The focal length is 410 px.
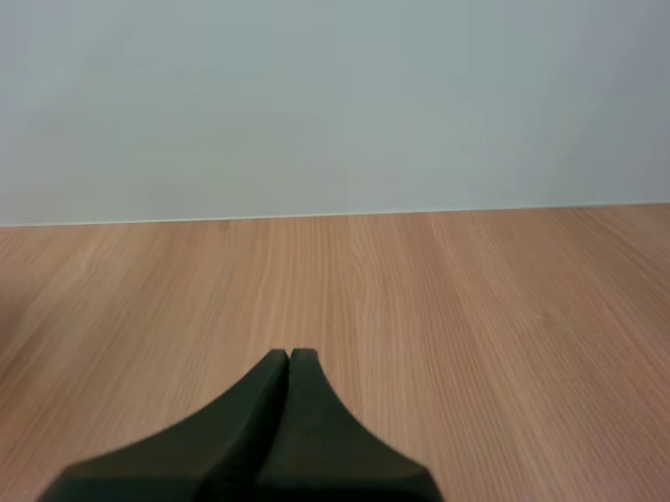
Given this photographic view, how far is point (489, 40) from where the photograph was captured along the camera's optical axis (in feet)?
1.093

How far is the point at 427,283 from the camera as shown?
33.5cm

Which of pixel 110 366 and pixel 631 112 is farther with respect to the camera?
pixel 631 112

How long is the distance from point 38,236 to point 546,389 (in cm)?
47.9

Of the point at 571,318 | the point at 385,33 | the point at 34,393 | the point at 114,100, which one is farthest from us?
the point at 114,100

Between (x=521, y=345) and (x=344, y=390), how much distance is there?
0.128 metres

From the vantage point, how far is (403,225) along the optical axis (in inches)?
16.10

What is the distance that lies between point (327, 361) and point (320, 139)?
0.689ft

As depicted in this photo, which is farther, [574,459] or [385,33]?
[385,33]

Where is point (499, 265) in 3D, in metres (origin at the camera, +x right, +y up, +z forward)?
(0.141, -0.009, 0.352)

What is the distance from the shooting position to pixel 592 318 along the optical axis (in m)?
0.298

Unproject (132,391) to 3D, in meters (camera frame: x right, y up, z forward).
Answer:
(-0.131, -0.087, 0.257)

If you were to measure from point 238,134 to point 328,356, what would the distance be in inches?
8.83

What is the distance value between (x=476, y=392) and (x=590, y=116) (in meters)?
0.288

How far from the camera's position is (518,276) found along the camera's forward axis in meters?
0.339

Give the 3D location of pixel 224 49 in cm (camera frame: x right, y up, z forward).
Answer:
(-9.4, 17.0, 33.3)

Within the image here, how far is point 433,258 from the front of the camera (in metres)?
0.362

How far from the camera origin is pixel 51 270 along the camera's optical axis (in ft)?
1.200

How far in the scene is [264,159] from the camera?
1.285 ft

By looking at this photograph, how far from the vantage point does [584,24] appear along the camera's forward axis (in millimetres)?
328

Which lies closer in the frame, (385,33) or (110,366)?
(110,366)

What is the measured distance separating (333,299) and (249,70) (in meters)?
0.207

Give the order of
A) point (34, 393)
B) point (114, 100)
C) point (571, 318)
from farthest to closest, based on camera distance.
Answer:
1. point (114, 100)
2. point (571, 318)
3. point (34, 393)
